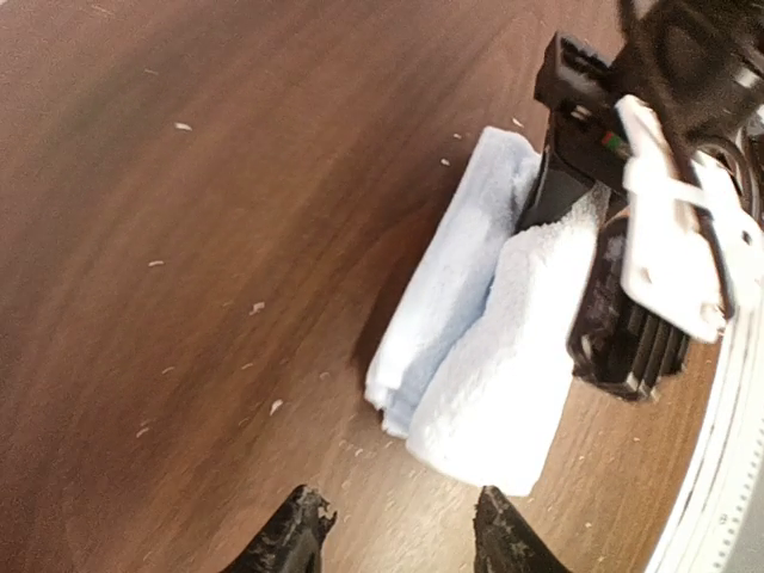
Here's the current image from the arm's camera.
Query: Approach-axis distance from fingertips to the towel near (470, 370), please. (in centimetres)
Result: 7.1 centimetres
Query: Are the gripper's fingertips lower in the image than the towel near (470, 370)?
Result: yes
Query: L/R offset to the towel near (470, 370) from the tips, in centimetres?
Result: right by 3.0 centimetres
